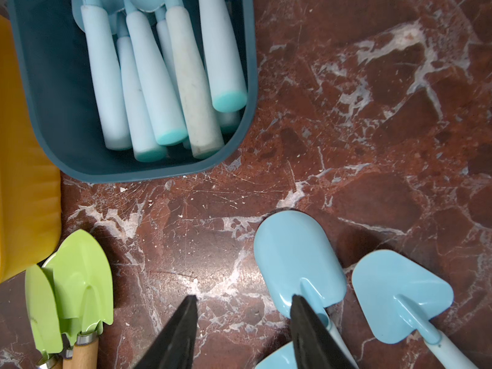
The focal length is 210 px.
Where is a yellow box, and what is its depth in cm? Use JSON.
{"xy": [24, 191], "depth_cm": 19.0}
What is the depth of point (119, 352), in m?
0.242
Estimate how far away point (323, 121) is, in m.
0.184
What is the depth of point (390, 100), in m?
0.175
